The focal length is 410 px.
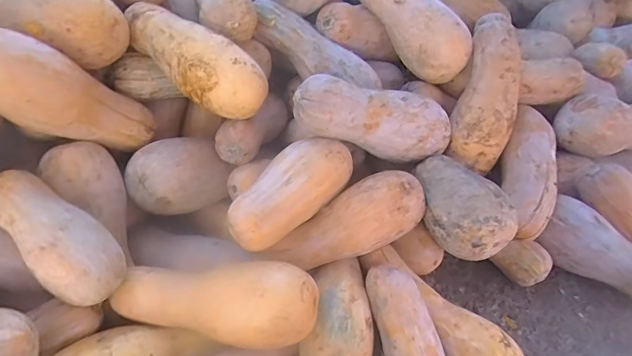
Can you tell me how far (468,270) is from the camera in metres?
0.99

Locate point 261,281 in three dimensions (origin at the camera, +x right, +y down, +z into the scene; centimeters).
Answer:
(-9.0, 17.0, 67.7)

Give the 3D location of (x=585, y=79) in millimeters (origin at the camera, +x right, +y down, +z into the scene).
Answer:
(716, -261, 1095)

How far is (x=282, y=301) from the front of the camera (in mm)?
667

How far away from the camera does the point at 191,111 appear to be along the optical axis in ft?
3.43

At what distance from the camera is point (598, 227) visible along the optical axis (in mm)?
953

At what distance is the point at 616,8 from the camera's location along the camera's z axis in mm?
1755

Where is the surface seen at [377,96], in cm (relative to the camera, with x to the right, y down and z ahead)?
(13.3, -17.6, 89.0)

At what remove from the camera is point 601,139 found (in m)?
1.06

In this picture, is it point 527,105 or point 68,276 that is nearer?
point 68,276

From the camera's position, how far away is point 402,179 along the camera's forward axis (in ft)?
2.79

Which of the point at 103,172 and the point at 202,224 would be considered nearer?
the point at 103,172

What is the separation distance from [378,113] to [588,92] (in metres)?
0.74

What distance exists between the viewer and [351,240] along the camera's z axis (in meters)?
0.80

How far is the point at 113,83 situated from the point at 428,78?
2.415ft

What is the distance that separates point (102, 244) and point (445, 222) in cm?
63.9

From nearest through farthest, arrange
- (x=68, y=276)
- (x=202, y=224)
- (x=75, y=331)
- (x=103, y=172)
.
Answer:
(x=68, y=276) < (x=75, y=331) < (x=103, y=172) < (x=202, y=224)

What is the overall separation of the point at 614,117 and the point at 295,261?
0.89 metres

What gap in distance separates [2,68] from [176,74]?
28.5cm

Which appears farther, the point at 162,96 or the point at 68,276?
the point at 162,96

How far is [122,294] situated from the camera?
73.5 centimetres

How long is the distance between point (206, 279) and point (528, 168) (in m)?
0.74

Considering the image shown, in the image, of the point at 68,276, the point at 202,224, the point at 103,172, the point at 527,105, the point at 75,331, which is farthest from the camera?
the point at 527,105
